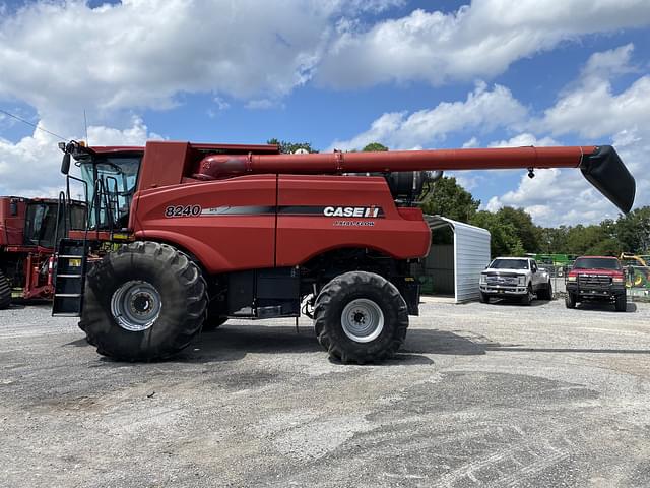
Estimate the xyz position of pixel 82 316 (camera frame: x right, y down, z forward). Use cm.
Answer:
(-349, 105, 720)

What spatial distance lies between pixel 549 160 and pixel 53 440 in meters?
7.69

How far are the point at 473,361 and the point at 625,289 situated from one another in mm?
12231

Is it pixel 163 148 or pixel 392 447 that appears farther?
pixel 163 148

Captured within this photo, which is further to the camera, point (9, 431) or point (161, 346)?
point (161, 346)

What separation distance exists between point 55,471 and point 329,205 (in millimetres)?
4905

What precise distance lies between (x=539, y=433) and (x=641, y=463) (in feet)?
2.62

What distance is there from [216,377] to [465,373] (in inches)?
128

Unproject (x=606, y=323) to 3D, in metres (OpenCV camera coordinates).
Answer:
(7.32, 2.07, 12.98)

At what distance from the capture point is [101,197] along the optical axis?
8.05m

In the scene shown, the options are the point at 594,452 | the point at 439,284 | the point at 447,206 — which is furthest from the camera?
the point at 447,206

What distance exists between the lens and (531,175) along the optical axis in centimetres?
834

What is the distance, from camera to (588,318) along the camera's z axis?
14266 mm

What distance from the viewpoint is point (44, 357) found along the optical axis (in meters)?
7.45

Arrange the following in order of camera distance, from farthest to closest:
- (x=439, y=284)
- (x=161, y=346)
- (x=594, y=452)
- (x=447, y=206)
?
(x=447, y=206) → (x=439, y=284) → (x=161, y=346) → (x=594, y=452)

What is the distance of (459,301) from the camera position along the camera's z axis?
1948 cm

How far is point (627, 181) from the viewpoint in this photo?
26.7ft

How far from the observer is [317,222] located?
750 centimetres

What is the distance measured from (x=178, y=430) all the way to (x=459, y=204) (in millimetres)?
37902

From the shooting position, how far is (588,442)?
14.2ft

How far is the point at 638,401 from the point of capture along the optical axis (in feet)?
18.3

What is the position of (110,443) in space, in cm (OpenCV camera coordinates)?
(-182, 169, 423)

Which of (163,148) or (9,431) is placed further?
(163,148)
